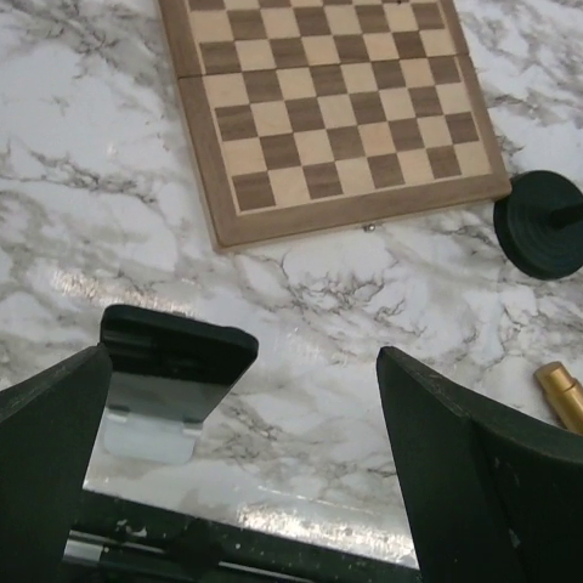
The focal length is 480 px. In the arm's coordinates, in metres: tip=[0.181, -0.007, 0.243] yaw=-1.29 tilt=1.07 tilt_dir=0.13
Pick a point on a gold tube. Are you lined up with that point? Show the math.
Gold tube: pixel (577, 409)
Going straight down, the gripper lands at: (208, 365)
Gap right in the image ≈ 0.352 m
Gap up in the image ≈ -0.036 m
Image right, in the arm's axes = (cos(yaw), sin(yaw)) = (cos(-1.29), sin(-1.29)) = (0.277, -0.961)
Image up, in the arm's axes = (-sin(yaw), cos(yaw)) = (0.961, 0.277)
Move = gap right × image right + gap up × image up = 0.352 × (0.277, -0.961) + (-0.036) × (0.961, 0.277) = (0.063, -0.348) m
Target = tip + move = (0.181, -0.007) + (0.063, -0.348) = (0.244, -0.355) m
Length of the move = √(0.063² + (-0.348)²) = 0.354 m
Lined up (within 0.02 m)? 0.354 ≥ 0.02, so no
